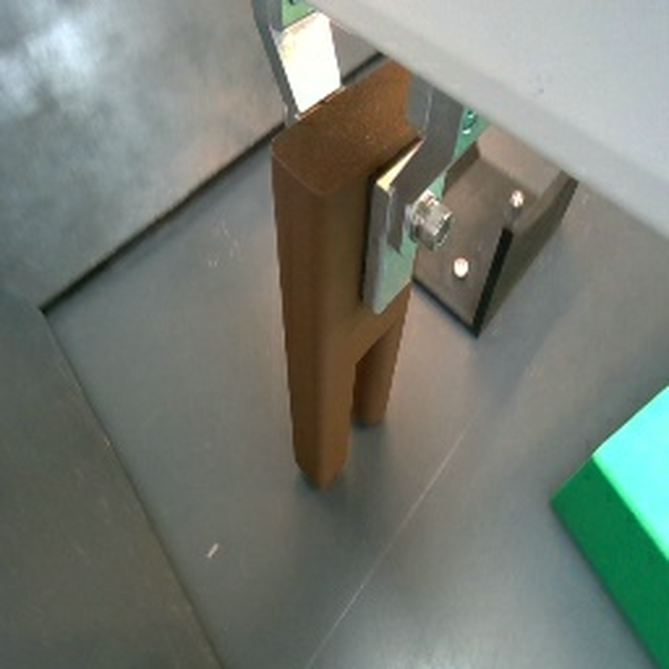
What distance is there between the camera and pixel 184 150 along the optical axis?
33.1cm

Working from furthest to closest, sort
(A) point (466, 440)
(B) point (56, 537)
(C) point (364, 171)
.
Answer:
(A) point (466, 440) > (B) point (56, 537) > (C) point (364, 171)

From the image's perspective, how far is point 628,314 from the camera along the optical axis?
0.282m

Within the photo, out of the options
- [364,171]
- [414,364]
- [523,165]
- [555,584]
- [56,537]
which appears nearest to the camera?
[364,171]

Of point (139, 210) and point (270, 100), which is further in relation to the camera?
point (270, 100)

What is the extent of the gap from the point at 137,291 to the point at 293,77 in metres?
0.218

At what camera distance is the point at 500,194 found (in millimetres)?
327

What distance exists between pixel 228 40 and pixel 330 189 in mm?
294

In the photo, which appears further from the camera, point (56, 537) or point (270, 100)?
point (270, 100)

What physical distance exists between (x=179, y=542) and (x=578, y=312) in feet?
0.926

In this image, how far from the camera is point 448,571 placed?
0.701 ft

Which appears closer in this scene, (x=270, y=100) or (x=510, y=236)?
(x=510, y=236)

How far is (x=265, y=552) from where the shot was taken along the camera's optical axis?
220mm

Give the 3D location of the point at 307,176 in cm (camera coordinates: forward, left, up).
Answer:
(11.7, 0.6, 3.4)

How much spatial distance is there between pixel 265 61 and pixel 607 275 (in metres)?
0.308

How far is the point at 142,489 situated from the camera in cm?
23.7

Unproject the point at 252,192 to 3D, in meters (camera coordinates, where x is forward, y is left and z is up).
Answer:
(0.346, 0.063, 0.092)

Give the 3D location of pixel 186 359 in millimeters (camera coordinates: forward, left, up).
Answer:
(275, 94, -11)

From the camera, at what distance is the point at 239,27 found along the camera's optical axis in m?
0.351

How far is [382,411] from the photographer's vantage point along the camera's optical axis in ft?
0.805

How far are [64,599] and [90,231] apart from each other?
0.670 ft

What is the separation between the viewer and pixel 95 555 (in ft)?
0.623

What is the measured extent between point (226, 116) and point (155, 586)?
0.906 ft
